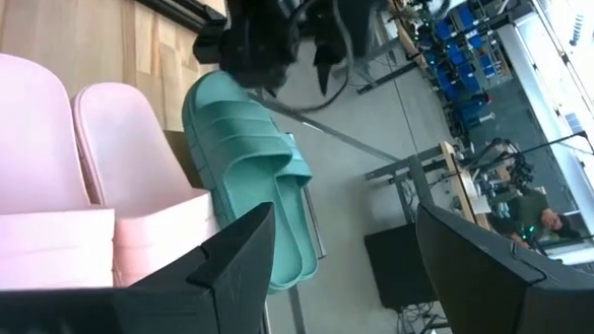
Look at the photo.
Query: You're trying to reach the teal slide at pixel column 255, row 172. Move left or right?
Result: left
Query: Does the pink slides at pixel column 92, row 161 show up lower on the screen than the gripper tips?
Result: no
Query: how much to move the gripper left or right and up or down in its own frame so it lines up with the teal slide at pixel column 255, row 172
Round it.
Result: 0.10m left, 0.11m down
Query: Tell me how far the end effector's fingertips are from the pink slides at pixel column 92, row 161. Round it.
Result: approx. 0.27m
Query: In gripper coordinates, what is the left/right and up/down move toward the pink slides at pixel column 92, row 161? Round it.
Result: 0.21m left, 0.05m down
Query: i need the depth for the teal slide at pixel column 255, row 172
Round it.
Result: approx. 0.43m
